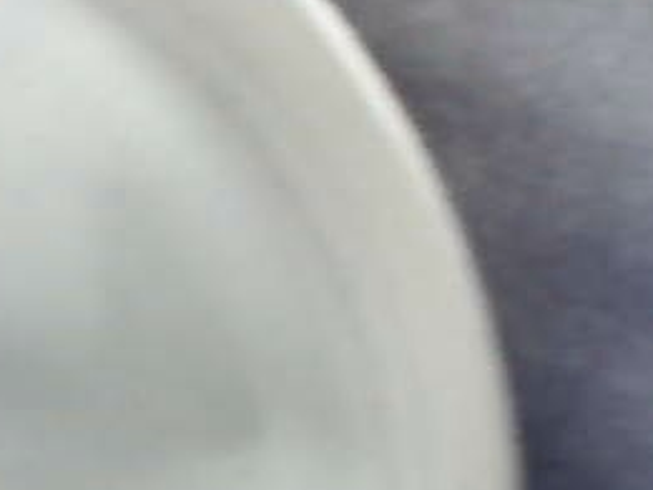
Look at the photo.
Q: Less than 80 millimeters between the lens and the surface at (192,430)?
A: No.
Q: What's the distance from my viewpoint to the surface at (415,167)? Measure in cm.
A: Around 14.7 centimeters.
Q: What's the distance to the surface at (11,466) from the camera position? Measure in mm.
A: Around 177 millimeters.
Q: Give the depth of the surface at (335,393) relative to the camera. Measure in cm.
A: Around 15.8 centimeters.
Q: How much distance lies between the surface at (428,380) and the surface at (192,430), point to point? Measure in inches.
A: Around 1.5 inches.
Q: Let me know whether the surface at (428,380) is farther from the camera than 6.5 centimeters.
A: Yes.
